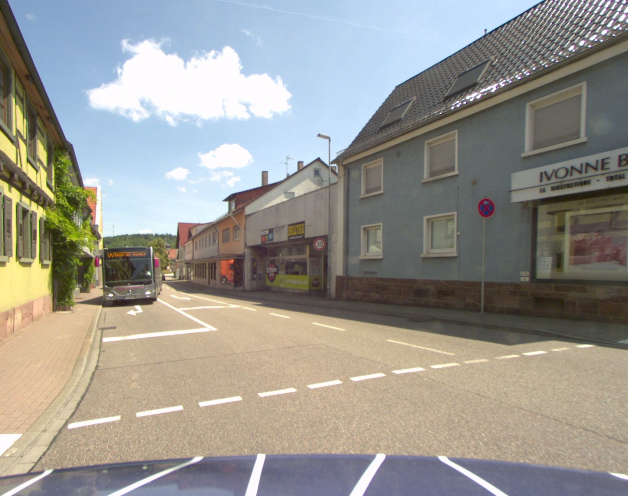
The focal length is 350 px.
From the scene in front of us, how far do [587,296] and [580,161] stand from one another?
3295 millimetres

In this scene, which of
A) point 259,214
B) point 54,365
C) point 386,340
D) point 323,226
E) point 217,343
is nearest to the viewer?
point 54,365

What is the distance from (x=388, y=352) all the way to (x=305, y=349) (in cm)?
163

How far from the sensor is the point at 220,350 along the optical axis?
725cm

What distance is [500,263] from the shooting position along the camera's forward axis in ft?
37.2

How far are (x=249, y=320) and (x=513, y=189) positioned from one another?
8.48 m

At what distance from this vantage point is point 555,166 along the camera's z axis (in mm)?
10366

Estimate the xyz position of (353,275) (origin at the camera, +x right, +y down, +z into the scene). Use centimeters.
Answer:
(165, 134, 1674)

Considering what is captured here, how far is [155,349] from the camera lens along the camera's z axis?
7242 mm

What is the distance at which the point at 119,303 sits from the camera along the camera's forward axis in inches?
747

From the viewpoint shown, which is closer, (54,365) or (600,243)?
(54,365)

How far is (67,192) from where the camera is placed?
1260 cm

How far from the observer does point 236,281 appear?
105 ft

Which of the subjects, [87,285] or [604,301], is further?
[87,285]

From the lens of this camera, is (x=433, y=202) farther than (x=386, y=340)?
Yes

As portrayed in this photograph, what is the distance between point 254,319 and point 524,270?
26.3ft

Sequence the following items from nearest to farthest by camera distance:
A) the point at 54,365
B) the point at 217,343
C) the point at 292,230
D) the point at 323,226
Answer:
the point at 54,365 → the point at 217,343 → the point at 323,226 → the point at 292,230

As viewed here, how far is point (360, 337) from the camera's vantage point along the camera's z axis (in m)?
8.66

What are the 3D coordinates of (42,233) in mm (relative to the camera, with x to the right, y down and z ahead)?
(-9899, -572, 11595)

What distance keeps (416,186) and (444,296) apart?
13.6 ft

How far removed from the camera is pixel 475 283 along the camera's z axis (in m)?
11.9

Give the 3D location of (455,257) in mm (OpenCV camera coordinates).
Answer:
(4509, 367, 12476)

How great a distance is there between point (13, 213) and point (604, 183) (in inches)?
541
